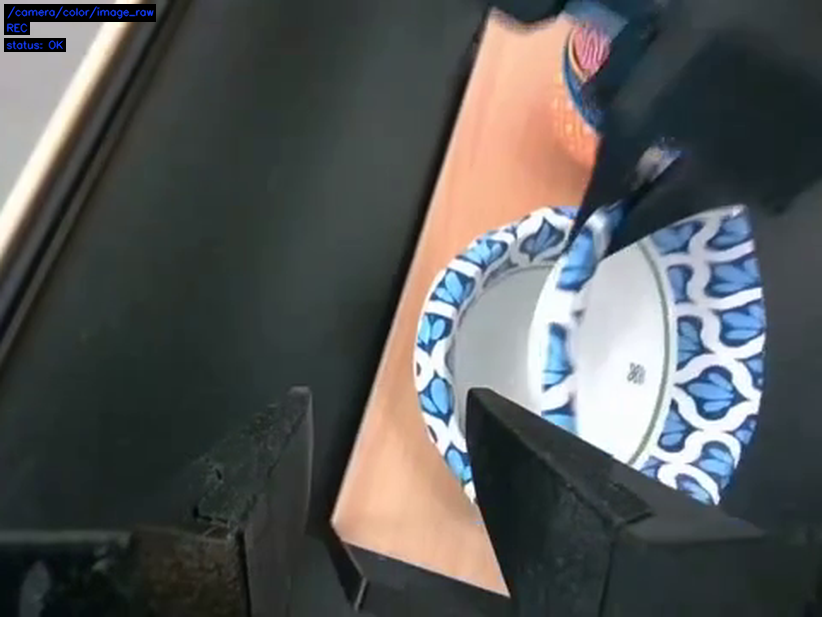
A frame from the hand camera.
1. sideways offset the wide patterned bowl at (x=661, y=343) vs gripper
right 0.174m
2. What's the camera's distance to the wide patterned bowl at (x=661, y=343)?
0.318m
